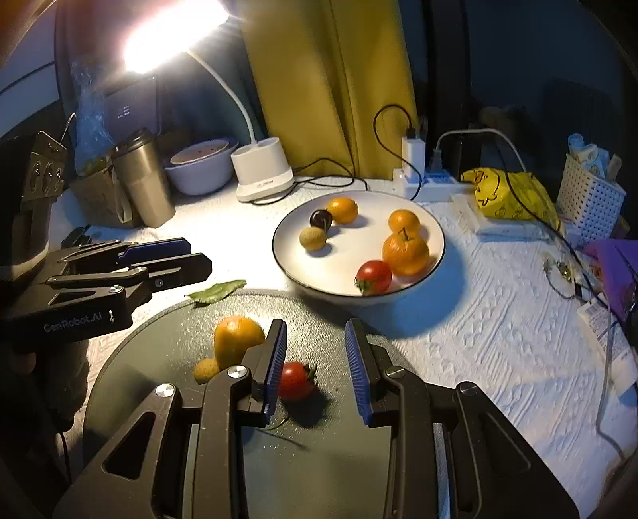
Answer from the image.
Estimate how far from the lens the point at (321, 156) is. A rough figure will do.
about 0.42 m
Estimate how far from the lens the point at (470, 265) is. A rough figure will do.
about 0.23 m
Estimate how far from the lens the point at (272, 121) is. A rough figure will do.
about 0.38 m
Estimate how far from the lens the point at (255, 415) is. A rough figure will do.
about 0.06 m
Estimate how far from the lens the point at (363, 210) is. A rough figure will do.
about 0.31 m
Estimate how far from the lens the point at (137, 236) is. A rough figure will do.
about 0.35 m
